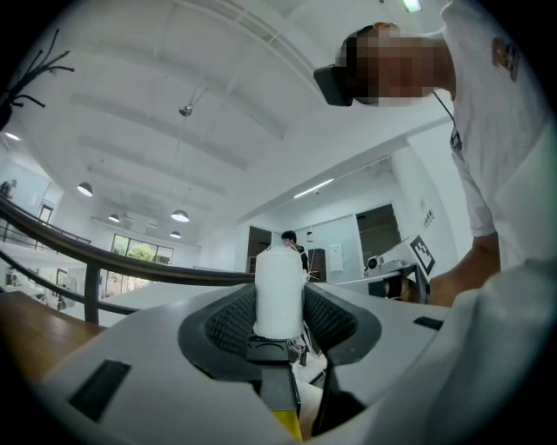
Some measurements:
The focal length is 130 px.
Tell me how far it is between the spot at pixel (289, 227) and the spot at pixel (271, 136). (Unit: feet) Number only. 10.9
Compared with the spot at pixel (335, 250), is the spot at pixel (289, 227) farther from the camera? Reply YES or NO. YES.
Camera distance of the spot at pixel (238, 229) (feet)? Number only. 13.9
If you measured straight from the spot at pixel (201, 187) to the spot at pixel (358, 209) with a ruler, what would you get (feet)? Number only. 18.0
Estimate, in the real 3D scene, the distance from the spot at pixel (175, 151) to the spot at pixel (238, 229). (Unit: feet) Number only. 10.4
